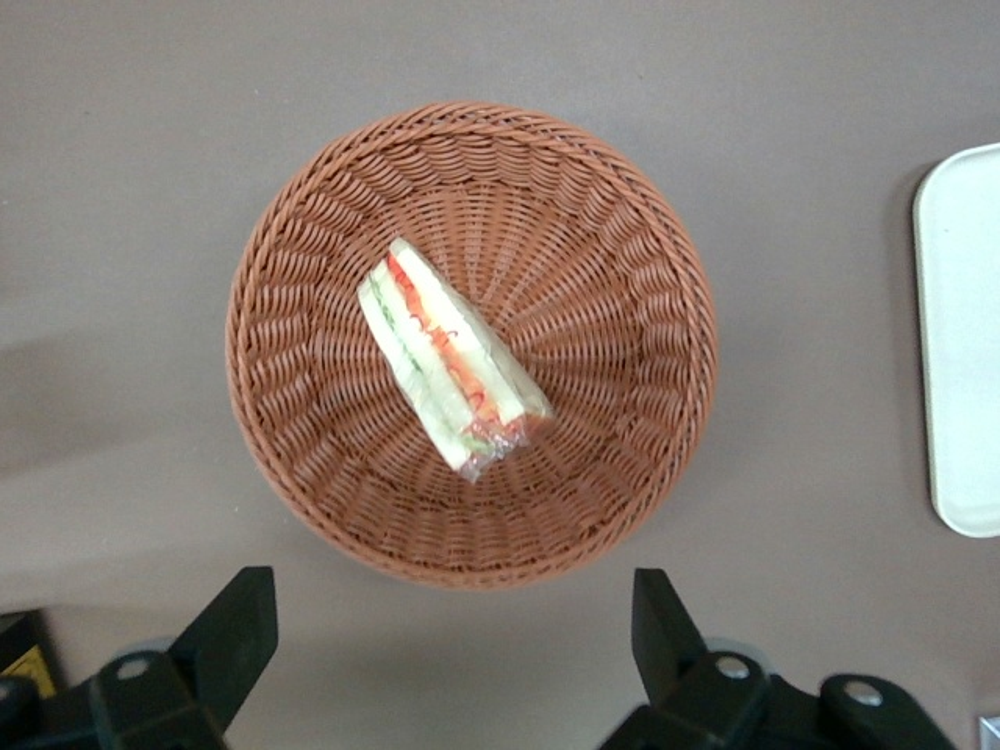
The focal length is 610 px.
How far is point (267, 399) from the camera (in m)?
0.378
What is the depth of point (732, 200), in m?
0.392
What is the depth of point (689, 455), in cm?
36.7
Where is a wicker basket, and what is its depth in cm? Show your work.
Location: (627, 233)
Endpoints: (308, 165), (633, 526)
Size in pixels = √((633 − 308)² + (526 − 165)²) = 486 px
True size ≈ 28.7 cm
Depth = focal length × true size / size in pixels = 610 × 28.7 / 486 = 36.0 cm
